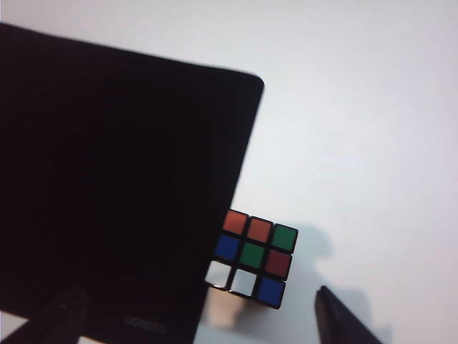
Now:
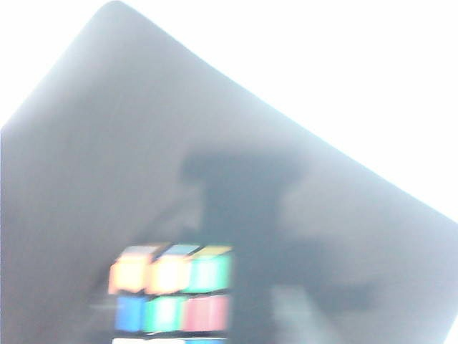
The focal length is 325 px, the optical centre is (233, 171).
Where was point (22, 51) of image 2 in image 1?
out of view
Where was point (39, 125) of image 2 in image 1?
out of view
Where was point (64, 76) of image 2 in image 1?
out of view
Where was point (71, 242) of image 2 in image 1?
out of view
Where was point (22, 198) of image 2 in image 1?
out of view
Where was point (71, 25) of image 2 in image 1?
out of view
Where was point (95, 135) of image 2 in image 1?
out of view
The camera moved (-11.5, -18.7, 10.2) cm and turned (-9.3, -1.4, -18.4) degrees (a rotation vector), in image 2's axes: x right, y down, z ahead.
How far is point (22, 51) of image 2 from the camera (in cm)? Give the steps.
Match in image 1: out of view, so can't triangulate
Depth by eye ≈ 24.6 cm
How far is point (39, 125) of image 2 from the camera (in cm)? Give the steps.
Match in image 1: out of view, so can't triangulate
Depth by eye ≈ 23.8 cm
